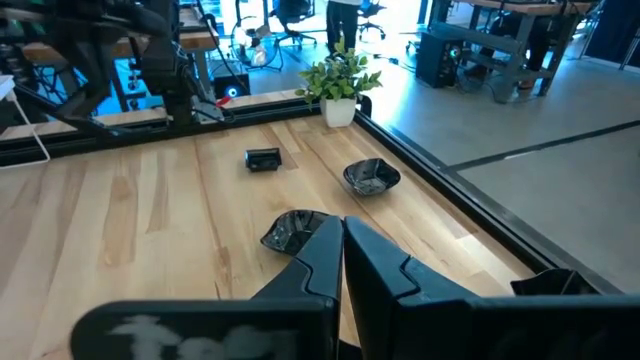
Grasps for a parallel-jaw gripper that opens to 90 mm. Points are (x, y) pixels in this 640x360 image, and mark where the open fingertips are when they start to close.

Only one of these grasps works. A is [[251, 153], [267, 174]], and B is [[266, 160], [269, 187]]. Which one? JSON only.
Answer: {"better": "A", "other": "finger_hits_object"}

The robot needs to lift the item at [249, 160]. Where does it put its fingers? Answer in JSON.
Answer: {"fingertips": [[241, 169], [287, 162]]}

